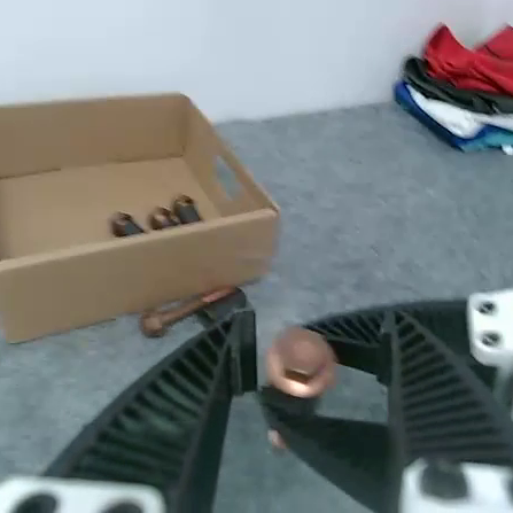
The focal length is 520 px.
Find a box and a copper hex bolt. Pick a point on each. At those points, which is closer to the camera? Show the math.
Box: at (46, 169), depth ≈ 46.5 cm
Copper hex bolt: at (302, 360), depth ≈ 15.3 cm
Compare the depths: 15.3 < 46.5
Answer: copper hex bolt
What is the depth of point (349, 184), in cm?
55.1
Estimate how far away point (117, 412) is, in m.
0.092
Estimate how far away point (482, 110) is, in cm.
64.4
